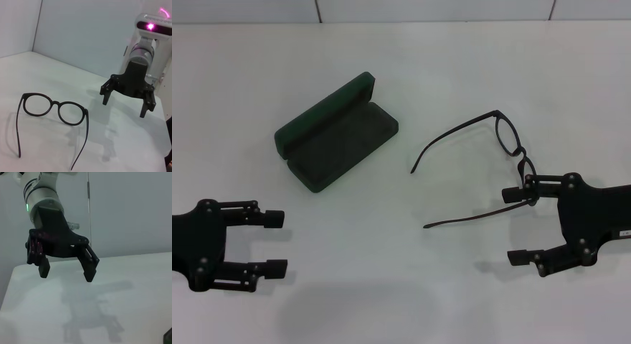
(1) Please report the distance between the lens and the point at (149, 223).
Solution: 86.9cm.
(2) For this image, determine the depth of the point at (111, 265).
Solution: 78.1cm.
(3) What's the depth to the point at (163, 246)?
Solution: 89.9cm.
(4) how far away is the point at (85, 258) from the camera in this shot
Solution: 45.9cm.
(5) i need the depth for the point at (56, 215)
Solution: 48.8cm.
(6) What distance separates the point at (25, 339) from the camera?
Solution: 47.9cm.
